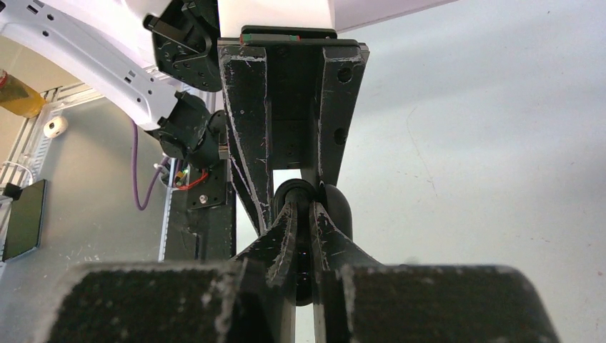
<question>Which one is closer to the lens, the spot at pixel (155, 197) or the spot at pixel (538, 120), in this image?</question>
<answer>the spot at pixel (538, 120)</answer>
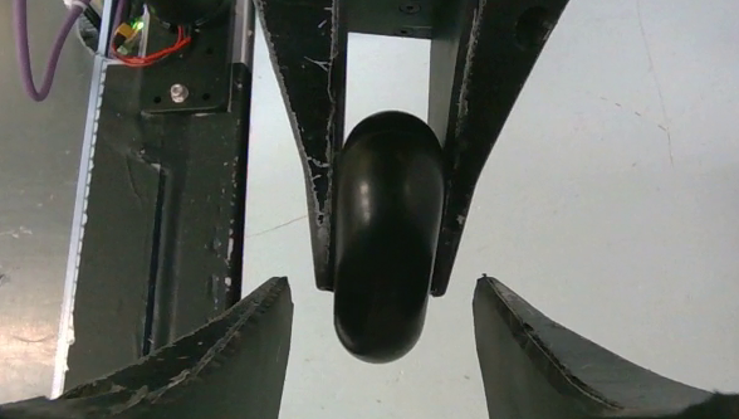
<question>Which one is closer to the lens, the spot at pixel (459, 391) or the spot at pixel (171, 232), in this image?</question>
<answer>the spot at pixel (459, 391)</answer>
